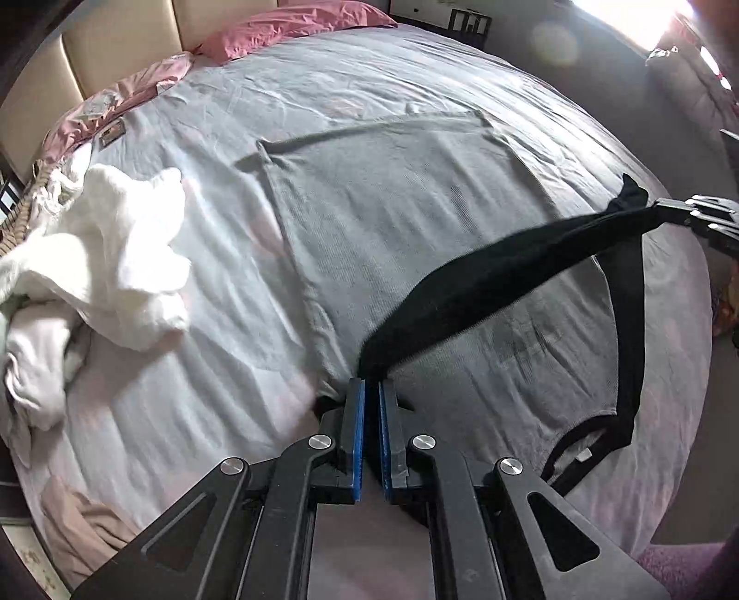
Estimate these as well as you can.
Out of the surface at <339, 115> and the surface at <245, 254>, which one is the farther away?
the surface at <339, 115>
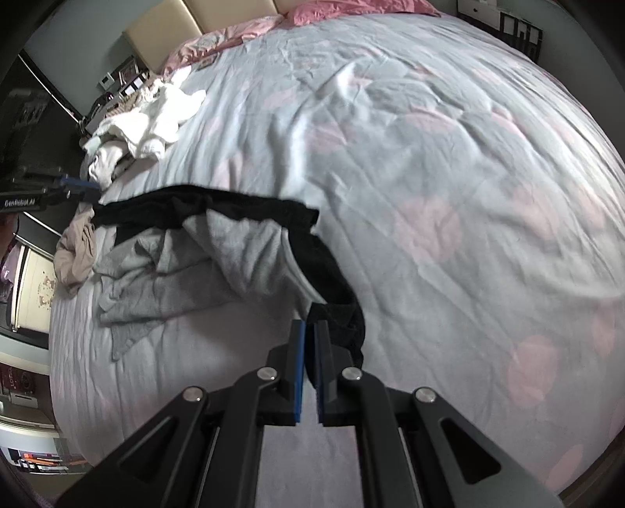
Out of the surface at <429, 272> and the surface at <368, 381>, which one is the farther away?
the surface at <429, 272>
